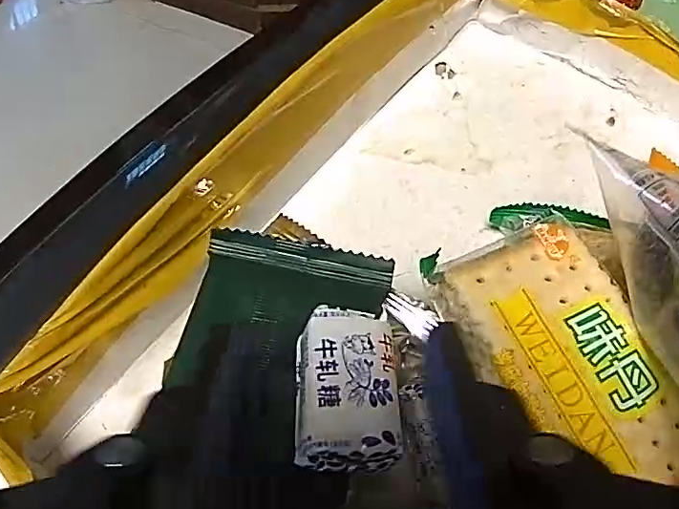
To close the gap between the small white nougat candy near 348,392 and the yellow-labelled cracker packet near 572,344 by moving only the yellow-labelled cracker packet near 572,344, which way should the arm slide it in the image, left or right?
left

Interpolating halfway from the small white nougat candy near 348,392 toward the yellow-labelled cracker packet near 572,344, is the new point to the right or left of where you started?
right

